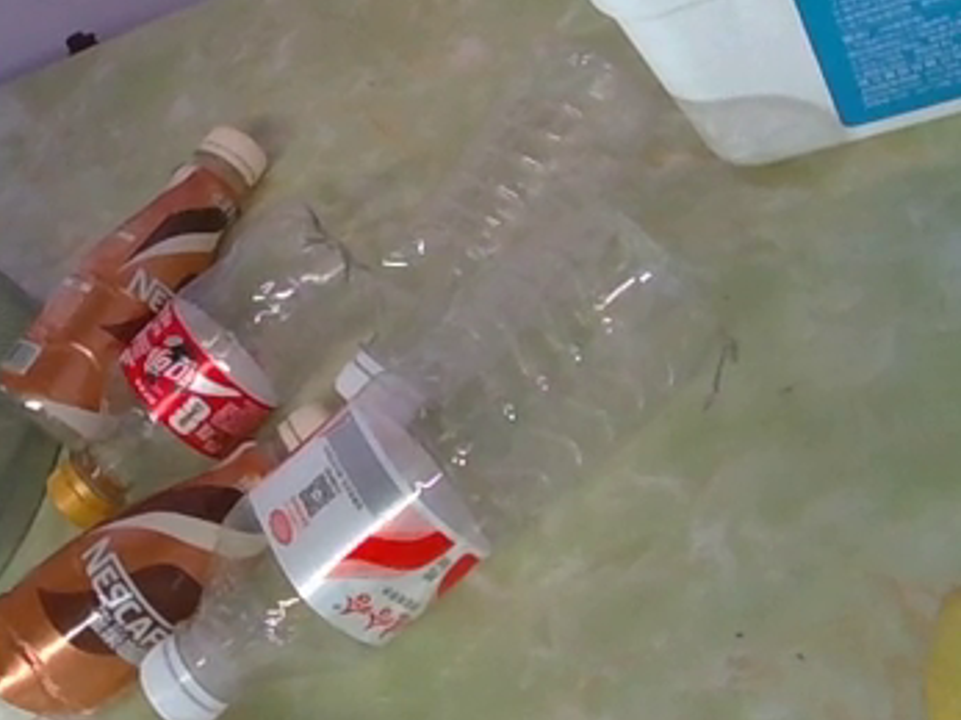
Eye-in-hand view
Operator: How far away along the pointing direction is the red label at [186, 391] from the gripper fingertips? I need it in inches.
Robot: Approximately 11.2 in
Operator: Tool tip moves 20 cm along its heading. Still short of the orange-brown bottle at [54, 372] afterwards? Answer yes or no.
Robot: Yes
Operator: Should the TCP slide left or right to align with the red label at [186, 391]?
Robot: Left
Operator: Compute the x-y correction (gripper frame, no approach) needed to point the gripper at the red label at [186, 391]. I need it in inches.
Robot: 2.8 in to the left / 6.2 in down
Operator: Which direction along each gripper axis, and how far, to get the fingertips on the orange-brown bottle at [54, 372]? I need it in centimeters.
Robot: 13.4 cm to the left / 17.2 cm down / 32.1 cm forward
